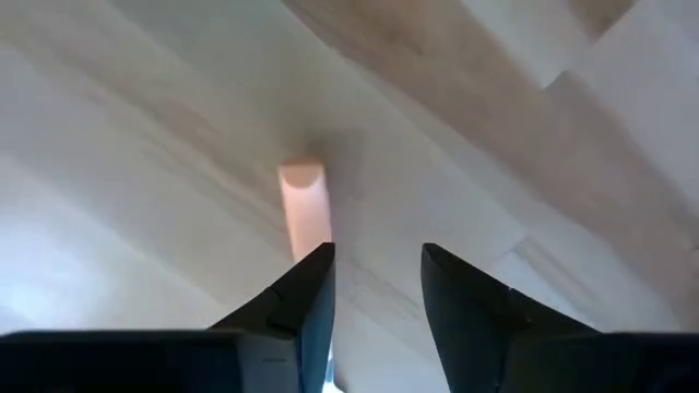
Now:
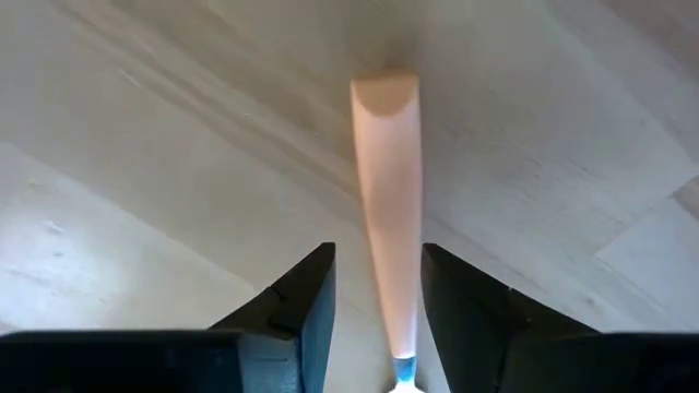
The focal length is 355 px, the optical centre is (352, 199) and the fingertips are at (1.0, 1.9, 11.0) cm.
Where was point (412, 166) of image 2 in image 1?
[323, 223]
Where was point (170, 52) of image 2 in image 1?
[156, 126]
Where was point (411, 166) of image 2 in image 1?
[322, 223]
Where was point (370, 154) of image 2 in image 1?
[293, 214]
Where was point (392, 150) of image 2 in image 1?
[308, 211]
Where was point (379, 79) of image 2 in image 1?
[296, 164]
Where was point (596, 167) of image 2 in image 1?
[457, 230]
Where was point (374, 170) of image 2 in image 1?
[296, 225]
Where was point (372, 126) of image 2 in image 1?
[293, 194]
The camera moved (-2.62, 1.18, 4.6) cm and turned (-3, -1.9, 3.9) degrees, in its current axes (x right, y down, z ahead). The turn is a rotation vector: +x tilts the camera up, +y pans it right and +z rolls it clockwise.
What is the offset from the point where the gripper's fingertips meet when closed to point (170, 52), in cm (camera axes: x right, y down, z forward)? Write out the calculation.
Same point in image 1: (156, 126)
Lens distortion: small
With the camera's turn undone = (156, 126) rotated by (3, 1.9, -3.9) degrees = (164, 121)
Shift in y = 121 - 52 = 69 px
Pixels from centre = 121 - 199 = -78 px
Depth = (focal length * move down - pixels from centre * move ahead) / shift = (355 * 1.18 - (-78) * 4.6) / 69 = (418.9 - (-358.8)) / 69 = 777.7 / 69 = 11.3 cm
Right of the camera = (x - centre x) * depth / focal length = (170 - 352) * 11.3 / 355 = -5.8 cm
Down from the camera = (y - centre y) * depth / focal length = (52 - 199) * 11.3 / 355 = -4.7 cm
From the fingertips = (right, down, depth) - fingertips = (-5.8, -4.7, 11.3) - (1.0, 1.9, 11.0) = (-6.8, -6.6, 0.3) cm
Would the fingertips close on that exact spot? no
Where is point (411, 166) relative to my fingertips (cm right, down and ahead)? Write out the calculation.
Same point in image 1: (322, 223)
Lens distortion: small
With the camera's turn undone = (322, 223) rotated by (3, 1.9, -3.9) degrees = (335, 206)
Shift in x = 335 - 411 = -76 px
Pixels from centre = 335 - 352 = -17 px
Depth = (focal length * move right - pixels from centre * move ahead) / shift = (355 * (-2.62) - (-17) * 4.6) / (-76) = (-930.1 - (-78.2)) / (-76) = -851.9 / (-76) = 11.2 cm
Right of the camera = (x - centre x) * depth / focal length = (411 - 352) * 11.2 / 355 = 1.9 cm
Down from the camera = (y - centre y) * depth / focal length = (166 - 199) * 11.2 / 355 = -1.0 cm
From the fingertips = (right, down, depth) - fingertips = (1.9, -1.0, 11.2) - (1.0, 1.9, 11.0) = (0.9, -2.9, 0.2) cm
Would the fingertips close on that exact spot? no
